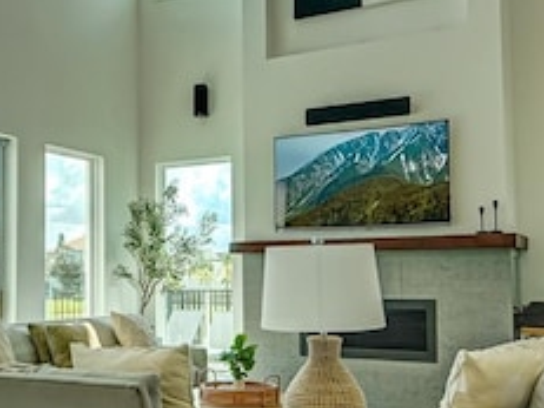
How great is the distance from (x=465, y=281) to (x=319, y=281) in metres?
3.90

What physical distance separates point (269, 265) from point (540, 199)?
4348 mm

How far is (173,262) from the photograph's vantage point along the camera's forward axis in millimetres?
7534

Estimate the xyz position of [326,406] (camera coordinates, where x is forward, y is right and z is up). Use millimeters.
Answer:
(2427, 152, -602)

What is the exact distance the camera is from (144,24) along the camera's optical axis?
8093 millimetres

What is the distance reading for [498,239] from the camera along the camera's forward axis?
600 cm

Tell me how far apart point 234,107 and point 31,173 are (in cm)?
207

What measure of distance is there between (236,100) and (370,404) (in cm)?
303

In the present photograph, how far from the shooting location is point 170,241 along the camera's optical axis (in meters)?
7.66

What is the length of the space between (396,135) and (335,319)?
4.31 meters

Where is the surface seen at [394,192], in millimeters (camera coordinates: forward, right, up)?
(6529, 919, 85)

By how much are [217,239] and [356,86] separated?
1.99m

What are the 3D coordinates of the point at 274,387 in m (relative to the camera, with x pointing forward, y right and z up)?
(4.36, 0.00, -0.99)

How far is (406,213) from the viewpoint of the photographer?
255 inches

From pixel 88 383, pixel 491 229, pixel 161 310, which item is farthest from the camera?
pixel 161 310

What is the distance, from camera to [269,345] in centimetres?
665

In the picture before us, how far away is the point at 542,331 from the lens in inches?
226

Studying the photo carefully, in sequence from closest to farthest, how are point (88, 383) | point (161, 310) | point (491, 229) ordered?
point (88, 383) → point (491, 229) → point (161, 310)

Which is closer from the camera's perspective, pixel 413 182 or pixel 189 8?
pixel 413 182

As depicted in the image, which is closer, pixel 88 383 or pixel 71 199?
pixel 88 383

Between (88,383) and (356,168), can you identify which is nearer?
(88,383)

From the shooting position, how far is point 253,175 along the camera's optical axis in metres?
7.05

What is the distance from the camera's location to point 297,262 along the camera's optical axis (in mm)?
2487
